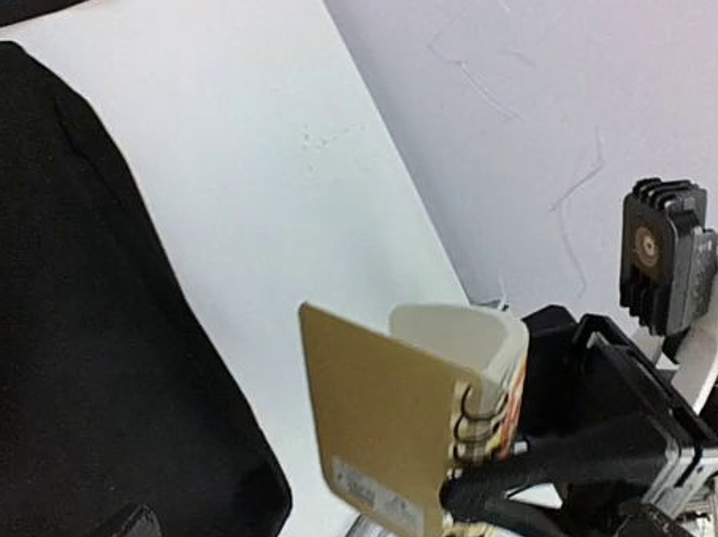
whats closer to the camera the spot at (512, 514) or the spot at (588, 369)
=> The spot at (512, 514).
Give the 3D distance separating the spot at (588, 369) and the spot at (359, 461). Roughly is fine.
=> 11 cm.
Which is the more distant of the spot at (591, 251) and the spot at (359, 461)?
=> The spot at (591, 251).
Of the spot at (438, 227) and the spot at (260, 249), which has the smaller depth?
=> The spot at (260, 249).
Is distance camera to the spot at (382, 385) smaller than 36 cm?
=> Yes.
